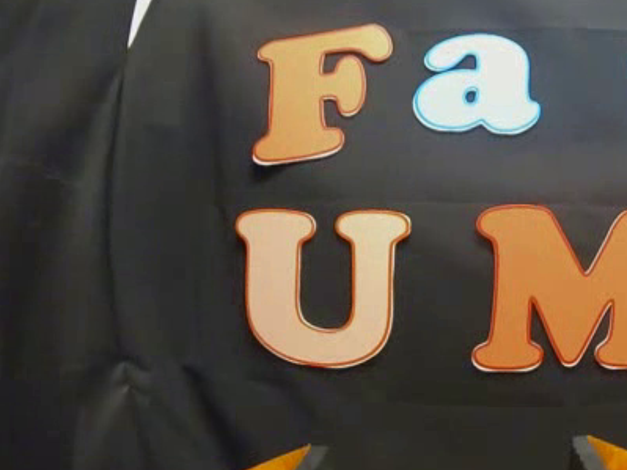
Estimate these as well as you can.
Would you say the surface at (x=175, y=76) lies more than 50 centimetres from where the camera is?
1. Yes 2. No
1
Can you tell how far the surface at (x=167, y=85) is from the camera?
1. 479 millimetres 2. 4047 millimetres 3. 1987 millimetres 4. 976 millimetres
4
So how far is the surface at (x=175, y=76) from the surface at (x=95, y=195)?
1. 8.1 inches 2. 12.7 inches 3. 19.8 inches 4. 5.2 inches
2
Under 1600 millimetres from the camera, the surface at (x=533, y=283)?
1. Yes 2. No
1
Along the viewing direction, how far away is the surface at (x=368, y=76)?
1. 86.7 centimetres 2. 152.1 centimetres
1
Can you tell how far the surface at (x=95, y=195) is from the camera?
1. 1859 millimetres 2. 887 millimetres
2
